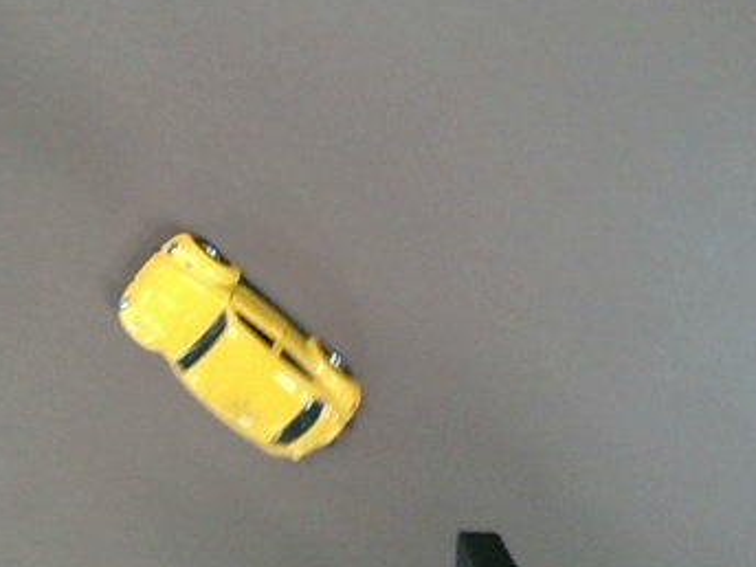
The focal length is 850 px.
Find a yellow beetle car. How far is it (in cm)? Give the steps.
Pixel: (267, 376)
Opposite edges: (143, 268), (337, 437)
Apparent span = sqrt((337 - 143)**2 + (437 - 268)**2) = 257 px
Physical span ~ 10.4 cm
Distance = focal length * physical span / apparent span = 850 * 10.4 / 257 = 34.4 cm
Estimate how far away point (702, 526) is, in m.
0.354
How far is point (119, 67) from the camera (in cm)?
34.2
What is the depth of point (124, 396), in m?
0.371
